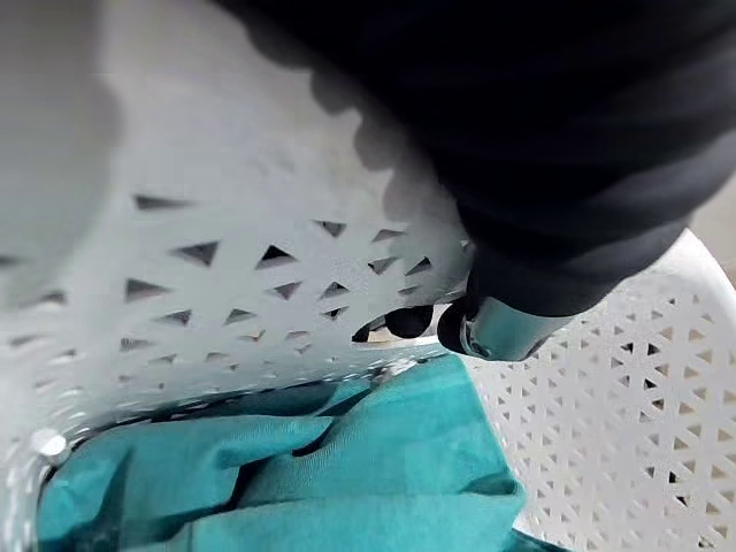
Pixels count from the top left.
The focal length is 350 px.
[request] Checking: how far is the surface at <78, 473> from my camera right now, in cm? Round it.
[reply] ~12 centimeters
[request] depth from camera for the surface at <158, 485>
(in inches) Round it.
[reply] ~4 inches
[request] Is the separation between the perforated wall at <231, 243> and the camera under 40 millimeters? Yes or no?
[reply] no
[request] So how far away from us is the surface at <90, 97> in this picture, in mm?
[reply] ~34 millimeters
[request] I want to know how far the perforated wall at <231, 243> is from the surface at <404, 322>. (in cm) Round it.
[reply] ~6 centimeters
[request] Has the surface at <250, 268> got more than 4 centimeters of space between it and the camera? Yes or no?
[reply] yes
